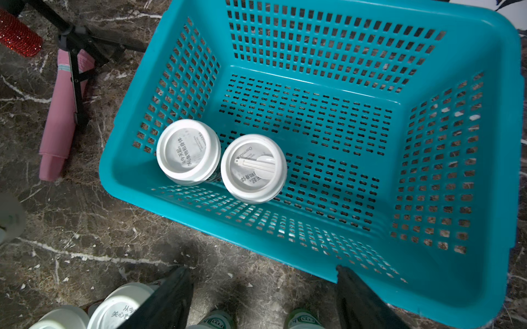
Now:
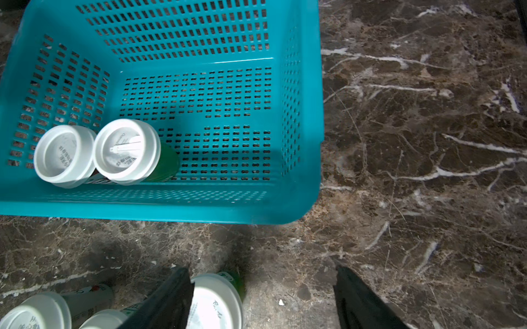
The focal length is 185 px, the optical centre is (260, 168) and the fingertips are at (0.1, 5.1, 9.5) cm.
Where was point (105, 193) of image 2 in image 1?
[207, 197]
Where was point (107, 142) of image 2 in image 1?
[235, 152]
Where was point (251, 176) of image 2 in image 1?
[350, 221]
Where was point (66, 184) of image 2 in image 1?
[182, 182]
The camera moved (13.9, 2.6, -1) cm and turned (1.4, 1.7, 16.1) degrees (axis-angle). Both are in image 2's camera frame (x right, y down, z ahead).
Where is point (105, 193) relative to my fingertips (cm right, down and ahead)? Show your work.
In image 1: (207, 197)
Lens distortion: small
With the camera's turn undone = (207, 197) rotated by (-1.4, -1.7, -16.1) degrees = (212, 216)
Parallax in x = 212 - 105 = 107 px
Pixels from centre = 212 - 260 = -48 px
Depth = (focal length * move right - pixels from centre * move ahead) / parallax = (185 * 13.9 - (-48) * (-1)) / 107 = (2571.5 - 48) / 107 = 2523.5 / 107 = 23.6 cm
Right of the camera: about -19.9 cm
Down from the camera: about 2.9 cm
Offset = (right, down, depth) - fingertips = (-19.9, 2.9, 23.6) - (0.1, 5.1, 9.5) = (-20.0, -2.2, 14.1) cm
Between the fingers? no
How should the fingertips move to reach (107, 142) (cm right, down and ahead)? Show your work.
In image 1: (235, 152)
Lens distortion: small
With the camera's turn undone = (235, 152) rotated by (-1.4, -1.7, -16.1) degrees = (227, 165)
Parallax in x = 227 - 107 = 120 px
Pixels from centre = 227 - 260 = -33 px
Depth = (focal length * move right - pixels from centre * move ahead) / parallax = (185 * 13.9 - (-33) * (-1)) / 120 = (2571.5 - 33) / 120 = 2538.5 / 120 = 21.2 cm
Right of the camera = (x - centre x) * depth / focal length = (107 - 260) * 21.2 / 185 = -17.5 cm
Down from the camera = (y - centre y) * depth / focal length = (142 - 168) * 21.2 / 185 = -3.0 cm
Offset = (right, down, depth) - fingertips = (-17.5, -3.0, 21.2) - (0.1, 5.1, 9.5) = (-17.6, -8.1, 11.7) cm
Between the fingers? no
